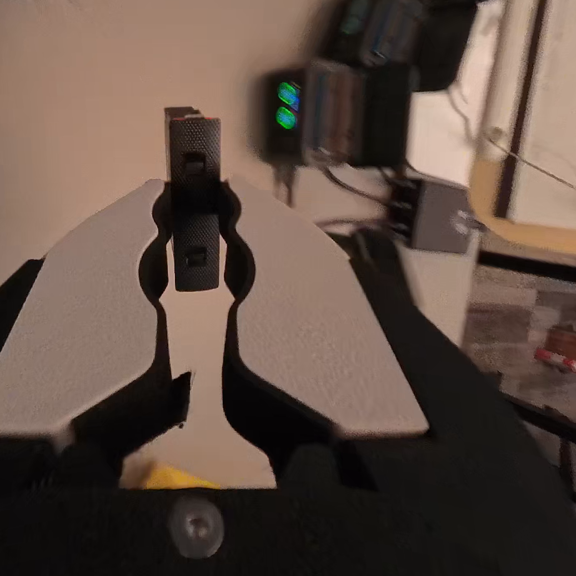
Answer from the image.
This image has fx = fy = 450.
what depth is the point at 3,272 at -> 9.6 in.
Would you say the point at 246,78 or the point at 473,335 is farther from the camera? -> The point at 473,335.
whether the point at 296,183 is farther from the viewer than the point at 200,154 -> Yes.
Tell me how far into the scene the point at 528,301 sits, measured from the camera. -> 95.0 in.
